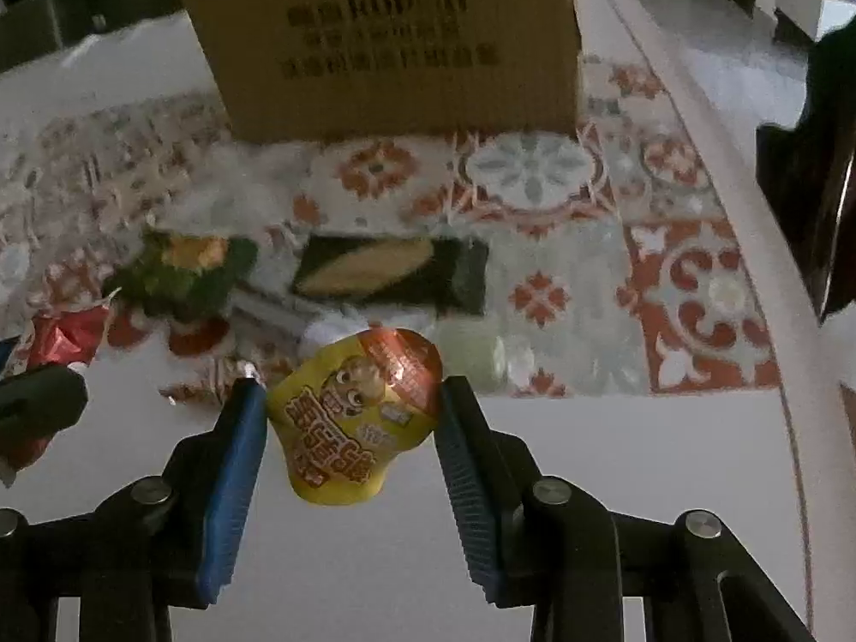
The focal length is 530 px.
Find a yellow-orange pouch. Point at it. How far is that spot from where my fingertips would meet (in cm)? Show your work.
Where the fingertips would meet: pixel (354, 394), depth ≈ 12.9 cm
Yellow-orange pouch: pixel (356, 417), depth ≈ 10.9 cm
Forward = object depth - fingertip depth = 10.9 - 12.9 = -2.0 cm
Right of the fingertips ≈ 0.0 cm
Down from the fingertips ≈ 0.0 cm
Straight-line distance = √(forward² + right² + down²) = √((-2.0)² + 0.0² + 0.0²) = 2.0 cm
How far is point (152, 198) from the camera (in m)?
0.348
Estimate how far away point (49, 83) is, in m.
0.659
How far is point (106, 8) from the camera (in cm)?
166.2
